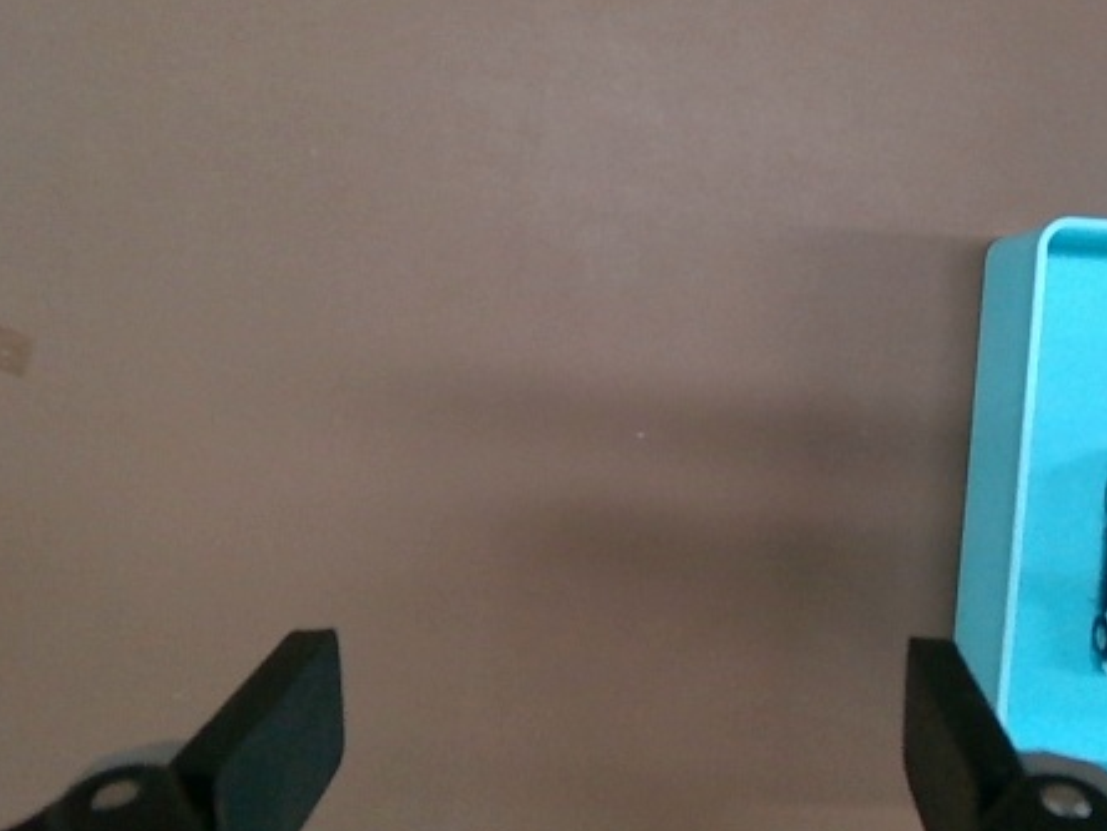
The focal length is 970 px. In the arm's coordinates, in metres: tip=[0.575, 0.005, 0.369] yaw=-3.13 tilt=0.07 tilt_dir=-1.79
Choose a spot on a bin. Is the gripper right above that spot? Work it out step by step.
Bin: pixel (1013, 434)
Spot straight below the gripper: (659, 389)
Error right in the image ≈ 0.171 m
Error up in the image ≈ -0.014 m
Image right, in the arm's axes = (cos(yaw), sin(yaw)) = (cos(-3.13), sin(-3.13)) = (-1.000, -0.012)
Image up, in the arm's axes = (-sin(yaw), cos(yaw)) = (0.012, -1.000)
Move = error right * image right + error up * image up = 0.171 * (-1.000, -0.012) + (-0.014) * (0.012, -1.000) = (-0.171, 0.012) m
Goal = tip + move = (0.575, 0.005) + (-0.171, 0.012) = (0.404, 0.017) m
Distance to move = sqrt((-0.171)^2 + 0.012^2) = 0.171 m
Lined up (within 0.02 m)? 0.171 >= 0.02, so no
